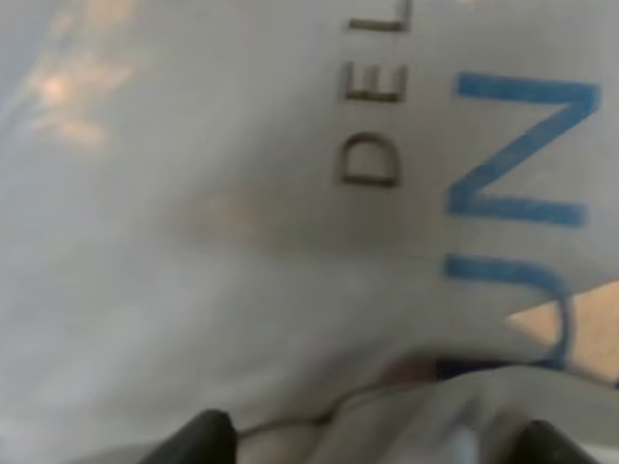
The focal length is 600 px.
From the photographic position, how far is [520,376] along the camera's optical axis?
133mm

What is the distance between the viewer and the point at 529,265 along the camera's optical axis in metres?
0.13

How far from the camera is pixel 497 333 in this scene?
136 mm

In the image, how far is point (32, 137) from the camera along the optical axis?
15.2 centimetres

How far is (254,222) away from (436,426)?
6.3cm

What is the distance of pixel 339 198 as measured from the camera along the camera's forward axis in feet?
0.46

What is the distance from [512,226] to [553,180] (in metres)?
0.01

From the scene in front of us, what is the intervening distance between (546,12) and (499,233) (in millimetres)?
50

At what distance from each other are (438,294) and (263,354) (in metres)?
0.04

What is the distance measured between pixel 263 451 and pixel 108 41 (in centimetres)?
10.4

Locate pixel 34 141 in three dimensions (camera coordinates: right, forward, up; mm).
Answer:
(-66, 152, 22)

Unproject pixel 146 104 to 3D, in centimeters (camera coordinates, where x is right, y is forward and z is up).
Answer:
(-3.8, 14.6, 3.0)

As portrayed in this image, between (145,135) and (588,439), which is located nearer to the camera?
(588,439)

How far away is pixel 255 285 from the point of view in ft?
0.48

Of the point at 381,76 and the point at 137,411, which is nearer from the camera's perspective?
the point at 381,76

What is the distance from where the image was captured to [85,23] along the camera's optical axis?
0.477 feet

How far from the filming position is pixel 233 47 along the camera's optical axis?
0.14 m

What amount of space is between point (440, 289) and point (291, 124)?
5.1 centimetres

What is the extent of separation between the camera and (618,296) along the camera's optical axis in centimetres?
13.0

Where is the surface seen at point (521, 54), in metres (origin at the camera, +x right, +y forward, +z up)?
(0.047, 0.127, 0.039)
